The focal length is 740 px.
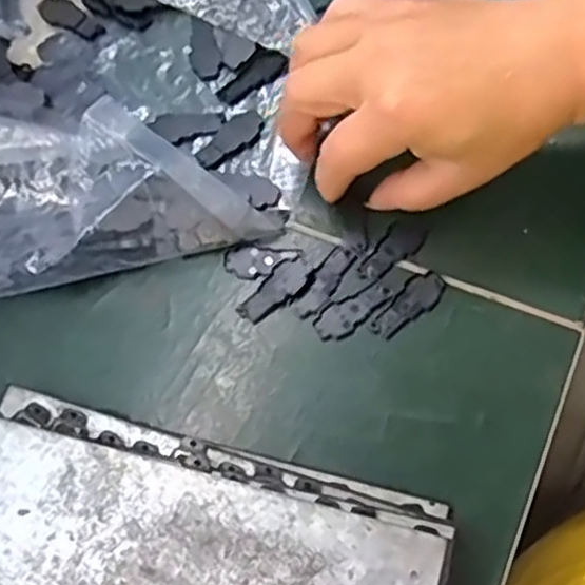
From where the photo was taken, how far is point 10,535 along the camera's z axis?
0.294m

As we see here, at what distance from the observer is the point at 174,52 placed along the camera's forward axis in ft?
1.309

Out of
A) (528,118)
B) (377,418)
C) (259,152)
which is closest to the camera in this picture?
(528,118)

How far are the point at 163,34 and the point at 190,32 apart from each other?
1.5cm

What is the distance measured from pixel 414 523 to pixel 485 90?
171 millimetres

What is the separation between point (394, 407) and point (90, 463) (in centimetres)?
12.9

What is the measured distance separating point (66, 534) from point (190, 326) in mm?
106

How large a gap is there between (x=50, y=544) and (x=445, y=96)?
22.9 centimetres

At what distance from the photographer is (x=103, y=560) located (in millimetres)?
287

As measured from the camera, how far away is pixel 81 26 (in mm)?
408

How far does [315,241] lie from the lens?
14.01 inches

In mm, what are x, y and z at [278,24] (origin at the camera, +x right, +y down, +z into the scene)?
(-6, -136, 383)

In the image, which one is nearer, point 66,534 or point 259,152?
point 66,534

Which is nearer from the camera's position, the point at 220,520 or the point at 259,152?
the point at 220,520

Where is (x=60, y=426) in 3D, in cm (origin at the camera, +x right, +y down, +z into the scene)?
(-9.6, 5.7, 32.2)

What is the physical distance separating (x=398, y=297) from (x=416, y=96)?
9.8 centimetres

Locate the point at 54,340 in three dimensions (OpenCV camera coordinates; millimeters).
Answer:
(-110, 23, 359)

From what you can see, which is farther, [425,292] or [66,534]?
[425,292]

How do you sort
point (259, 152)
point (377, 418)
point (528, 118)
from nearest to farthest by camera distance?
point (528, 118) < point (377, 418) < point (259, 152)

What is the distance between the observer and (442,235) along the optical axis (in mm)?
352

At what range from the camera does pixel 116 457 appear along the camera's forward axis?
29.7cm

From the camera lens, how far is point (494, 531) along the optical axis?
1.011ft

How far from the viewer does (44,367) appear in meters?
0.353
